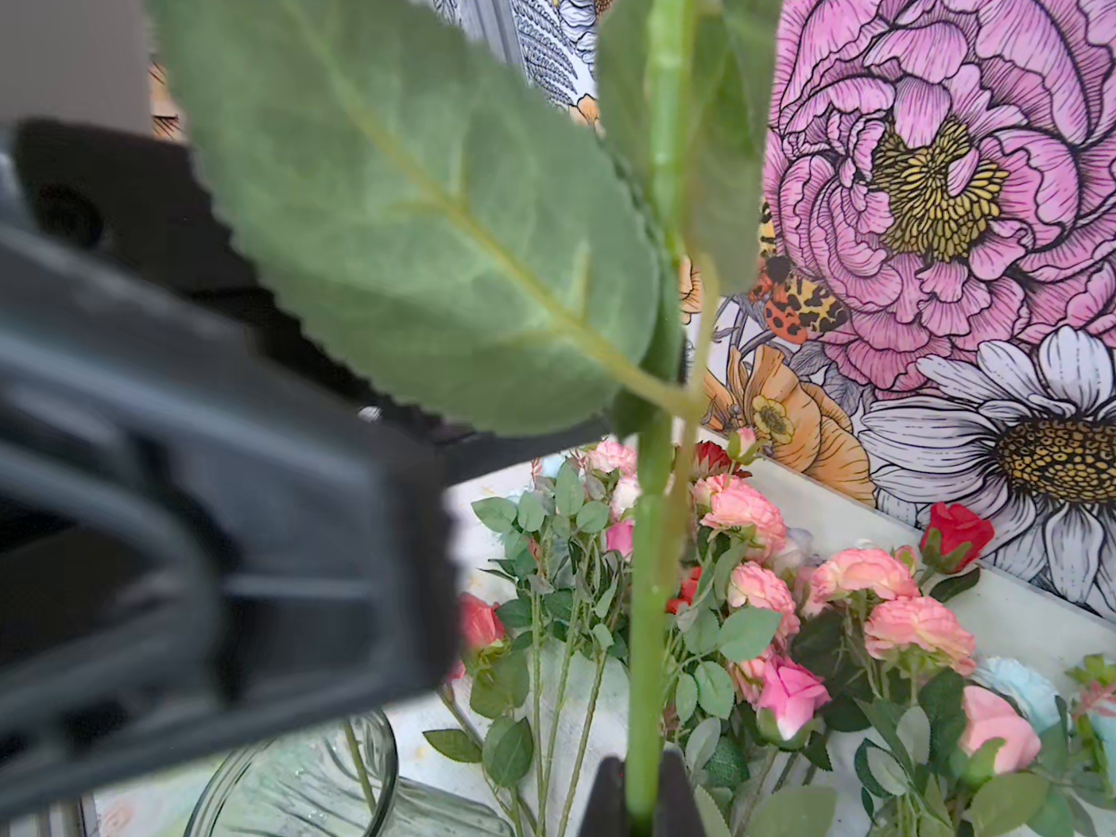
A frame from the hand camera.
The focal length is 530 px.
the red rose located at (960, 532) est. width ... 2.1 inches.
